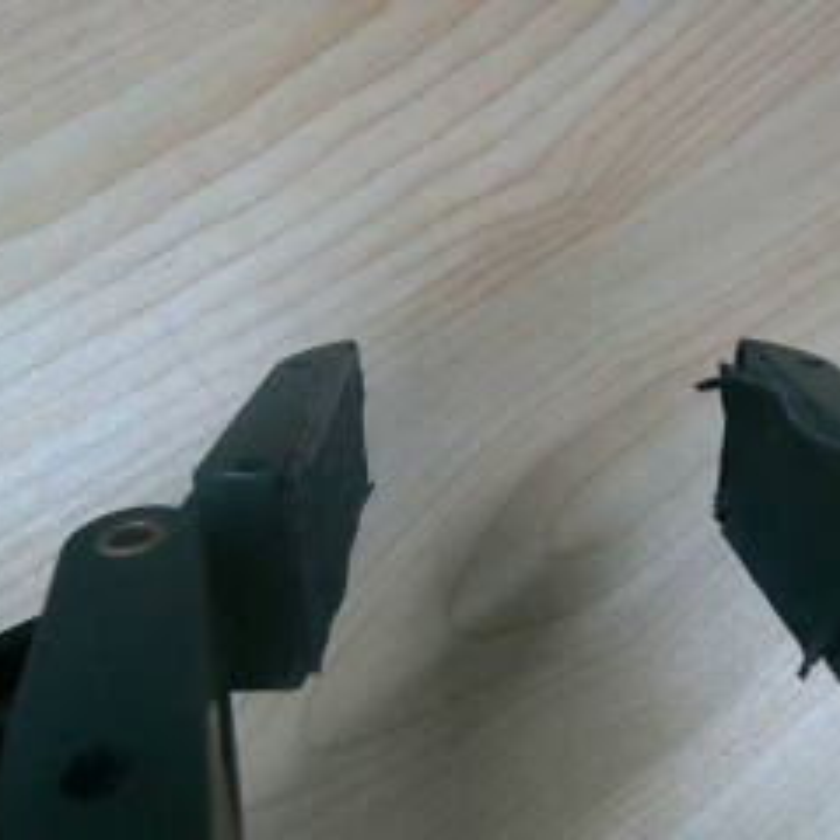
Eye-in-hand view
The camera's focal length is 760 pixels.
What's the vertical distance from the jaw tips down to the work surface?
The drop is 3.2 centimeters.
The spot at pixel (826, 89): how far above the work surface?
Its height is 0.0 centimeters.
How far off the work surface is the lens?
It's 13.3 centimeters up.
